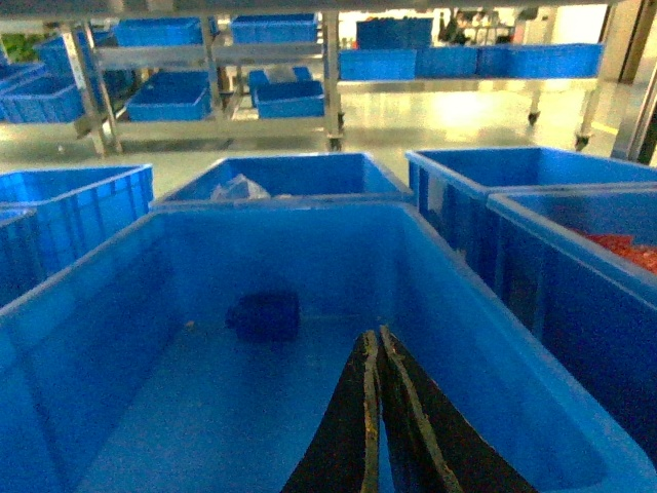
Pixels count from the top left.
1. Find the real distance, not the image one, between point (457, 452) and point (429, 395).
12 millimetres
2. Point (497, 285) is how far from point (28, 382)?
477 millimetres
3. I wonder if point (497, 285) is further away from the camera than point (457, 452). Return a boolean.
true
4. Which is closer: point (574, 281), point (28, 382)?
point (28, 382)
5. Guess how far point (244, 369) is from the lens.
464 millimetres
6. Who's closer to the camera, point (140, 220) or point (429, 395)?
point (429, 395)
